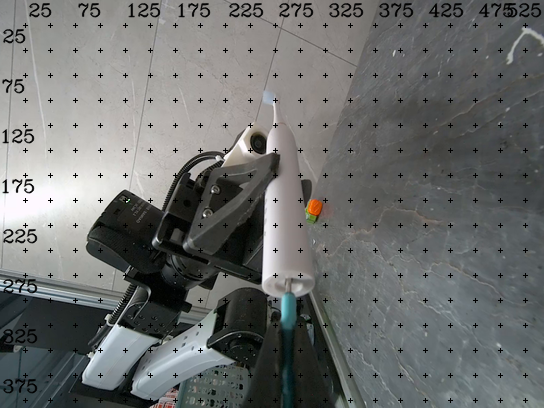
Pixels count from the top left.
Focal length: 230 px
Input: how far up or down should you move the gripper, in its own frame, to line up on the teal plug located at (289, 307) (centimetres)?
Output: Up 1.3 cm
